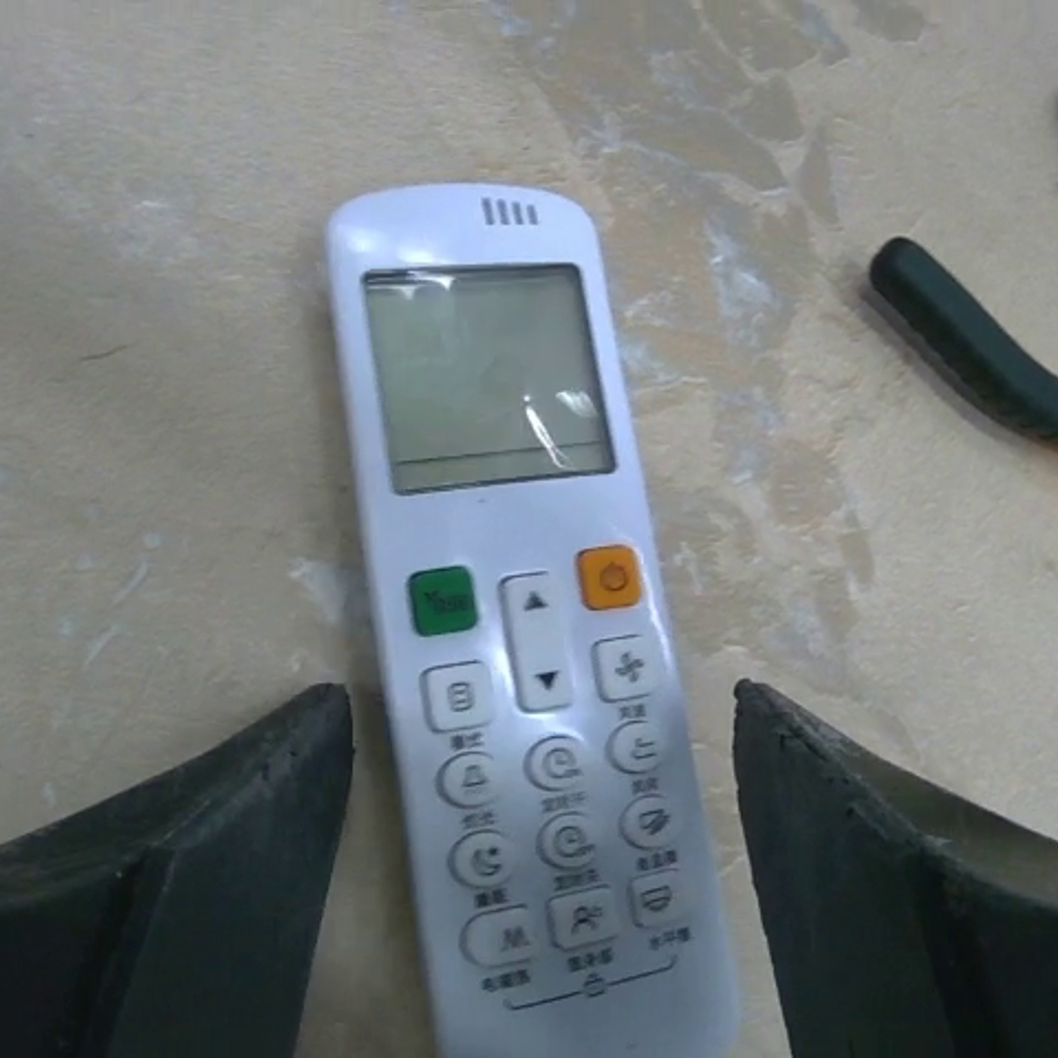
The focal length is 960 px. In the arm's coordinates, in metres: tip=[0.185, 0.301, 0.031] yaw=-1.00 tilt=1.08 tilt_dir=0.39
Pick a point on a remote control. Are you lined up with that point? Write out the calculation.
Remote control: pixel (565, 869)
Spot straight below the gripper: (534, 711)
Gap right in the image ≈ 0.003 m
Gap up in the image ≈ -0.022 m
Image right, in the arm's axes = (cos(yaw), sin(yaw)) = (cos(-1.00), sin(-1.00)) = (0.540, -0.841)
Image up, in the arm's axes = (-sin(yaw), cos(yaw)) = (0.841, 0.540)
Move = gap right × image right + gap up × image up = 0.003 × (0.540, -0.841) + (-0.022) × (0.841, 0.540) = (-0.017, -0.014) m
Target = tip + move = (0.185, 0.301) + (-0.017, -0.014) = (0.168, 0.287) m
Length of the move = √((-0.017)² + (-0.014)²) = 0.022 m
Lined up (within 0.02 m)? 0.022 ≥ 0.02, so no
